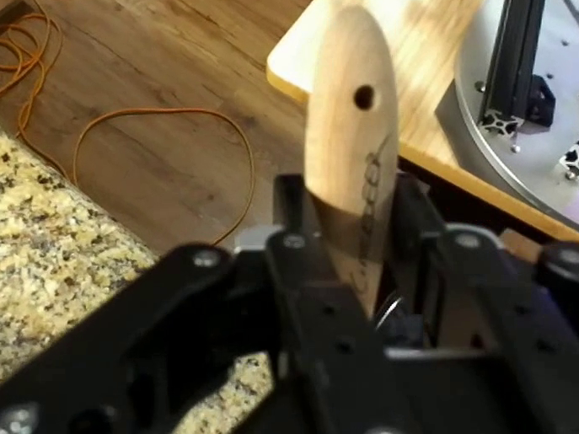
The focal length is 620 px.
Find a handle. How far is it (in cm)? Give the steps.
Location: (352, 124)
Edge pixels: (305, 156), (396, 163)
Size in the image = sqrt((396 - 305)**2 + (163 - 156)**2) = 91 px
Actual size ~ 2.2 cm
Distance from the camera = focal length * actual size / size in the image = 620 * 2.2 / 91 = 15.0 cm
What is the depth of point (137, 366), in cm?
9.4
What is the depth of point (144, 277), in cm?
11.4
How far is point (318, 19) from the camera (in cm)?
50.6
